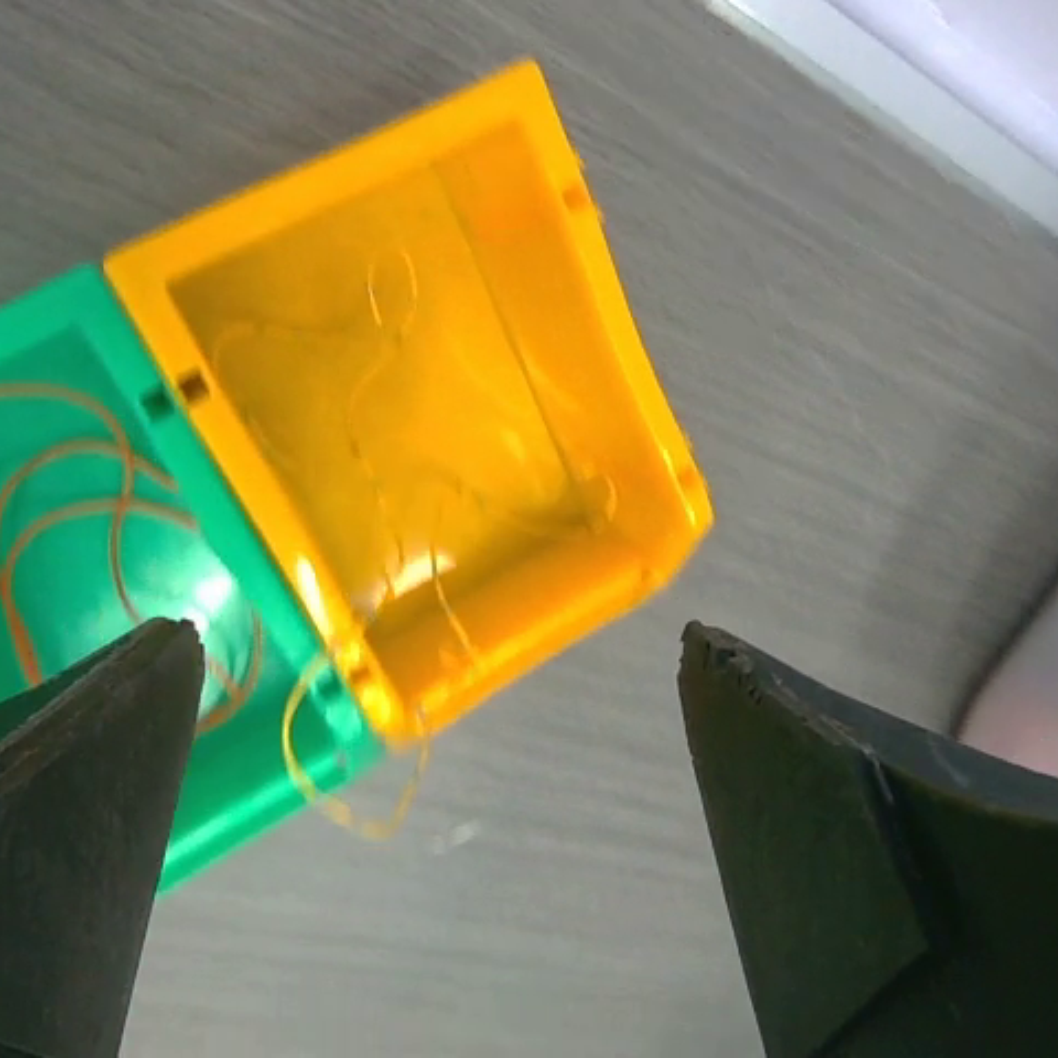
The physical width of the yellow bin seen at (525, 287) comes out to 12 centimetres.
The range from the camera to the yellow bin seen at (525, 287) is 28 centimetres.
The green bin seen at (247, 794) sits 28 centimetres from the camera.
